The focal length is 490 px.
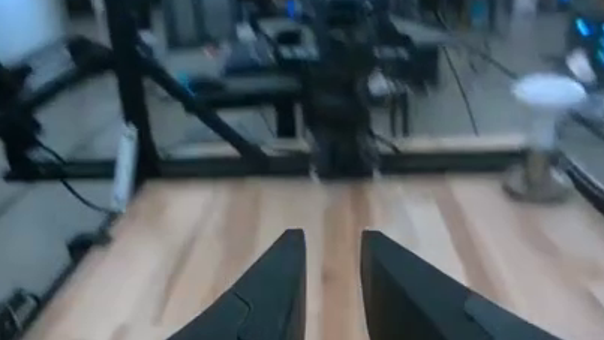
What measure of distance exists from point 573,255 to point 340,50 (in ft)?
1.26

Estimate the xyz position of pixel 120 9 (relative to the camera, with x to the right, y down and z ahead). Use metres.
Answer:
(-0.285, -0.252, 0.748)

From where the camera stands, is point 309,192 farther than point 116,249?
Yes

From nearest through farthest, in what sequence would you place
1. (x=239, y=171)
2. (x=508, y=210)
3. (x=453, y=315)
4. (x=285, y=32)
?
(x=453, y=315) → (x=285, y=32) → (x=508, y=210) → (x=239, y=171)

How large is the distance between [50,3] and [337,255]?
3998 millimetres

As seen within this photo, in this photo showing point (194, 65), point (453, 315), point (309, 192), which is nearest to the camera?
point (453, 315)

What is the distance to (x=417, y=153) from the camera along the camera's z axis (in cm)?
88.0

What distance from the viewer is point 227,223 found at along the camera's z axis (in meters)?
0.71

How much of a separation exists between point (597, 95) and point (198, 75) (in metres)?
3.04

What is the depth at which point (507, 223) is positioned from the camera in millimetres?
682

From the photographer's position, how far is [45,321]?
0.53 m

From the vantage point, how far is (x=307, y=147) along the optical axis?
3.040 feet

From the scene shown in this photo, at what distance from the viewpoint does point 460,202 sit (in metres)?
0.74

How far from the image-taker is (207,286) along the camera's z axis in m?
0.58

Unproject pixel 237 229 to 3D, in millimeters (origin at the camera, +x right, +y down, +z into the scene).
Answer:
(-93, 86, 697)

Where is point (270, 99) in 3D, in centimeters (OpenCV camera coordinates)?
(-7.9, -17.4, 119.8)

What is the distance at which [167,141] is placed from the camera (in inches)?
38.85

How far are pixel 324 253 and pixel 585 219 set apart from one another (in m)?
0.37

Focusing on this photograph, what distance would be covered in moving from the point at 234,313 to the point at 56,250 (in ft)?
2.27

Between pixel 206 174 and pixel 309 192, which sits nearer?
pixel 309 192

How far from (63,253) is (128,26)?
36.2 cm

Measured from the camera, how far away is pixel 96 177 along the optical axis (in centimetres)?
86.7
